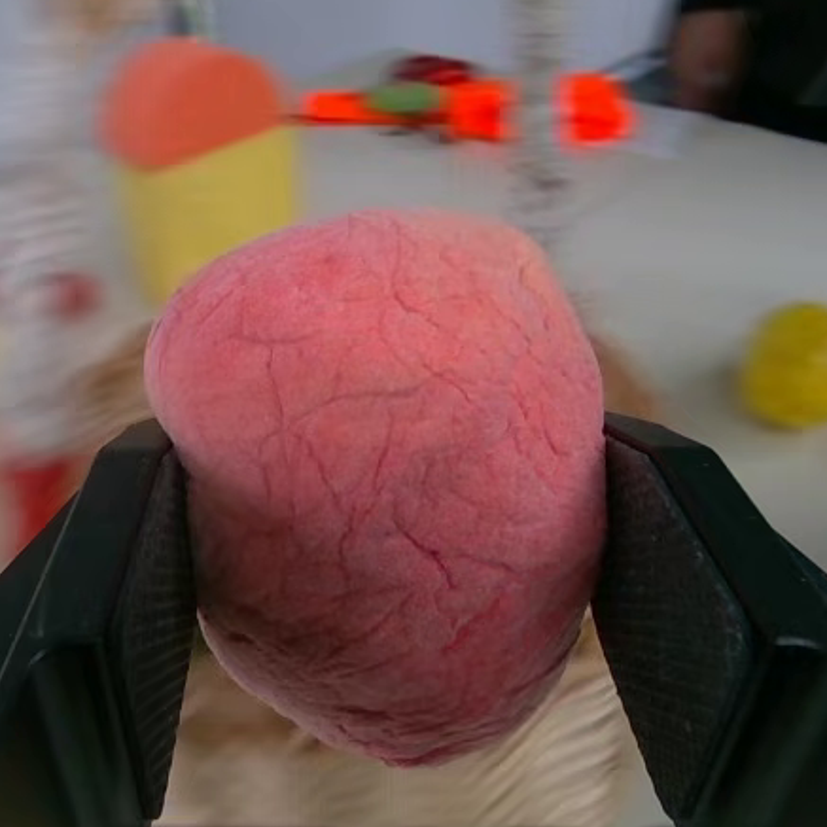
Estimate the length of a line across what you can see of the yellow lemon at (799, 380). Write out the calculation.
Actual size ≈ 5.9 cm
Endpoints: (799, 303), (799, 430)
Apparent size = 430 - 303 = 127 px
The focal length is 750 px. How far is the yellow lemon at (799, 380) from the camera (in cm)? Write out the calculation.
Depth = focal length × actual size / apparent size = 750 × 5.9 / 127 = 34.8 cm
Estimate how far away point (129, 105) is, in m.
0.40
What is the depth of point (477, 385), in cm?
7.8
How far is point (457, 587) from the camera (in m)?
0.08
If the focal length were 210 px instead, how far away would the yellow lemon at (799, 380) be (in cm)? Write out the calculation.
Depth = focal length × actual size / apparent size = 210 × 5.9 / 127 = 9.8 cm
